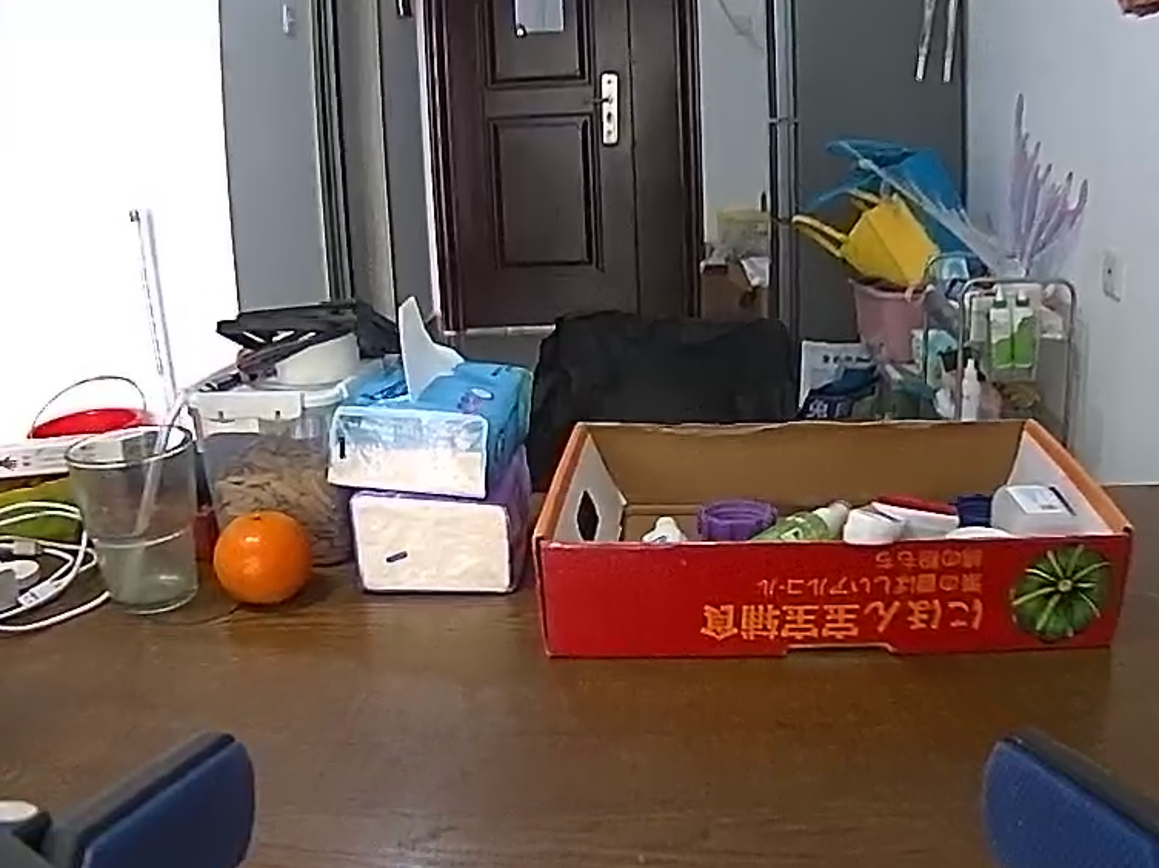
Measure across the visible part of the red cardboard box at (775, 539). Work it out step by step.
Physical size ≈ 32.3 cm
Opposite edges: (536, 542), (1130, 537)
Size in pixels = √((1130 − 536)² + (542 − 537)²) = 594 px
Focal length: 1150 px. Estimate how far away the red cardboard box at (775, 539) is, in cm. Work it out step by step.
Distance from the camera = focal length × physical size ÷ size in pixels = 1150 × 32.3 ÷ 594 = 62.5 cm
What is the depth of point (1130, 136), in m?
1.874
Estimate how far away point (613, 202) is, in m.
4.900
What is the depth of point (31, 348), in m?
2.928
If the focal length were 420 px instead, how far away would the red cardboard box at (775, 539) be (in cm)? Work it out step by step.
Distance from the camera = focal length × physical size ÷ size in pixels = 420 × 32.3 ÷ 594 = 22.8 cm
